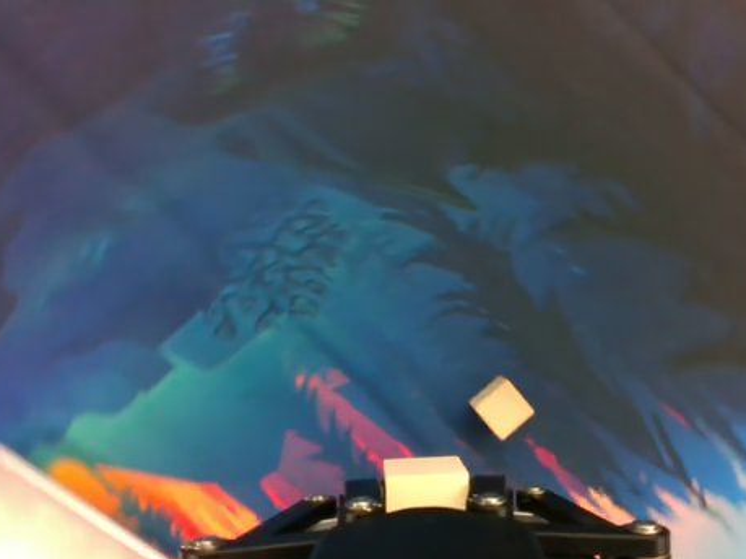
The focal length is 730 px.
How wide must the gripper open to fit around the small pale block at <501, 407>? 0.021 m wide.
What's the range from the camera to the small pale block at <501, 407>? Around 0.335 m.
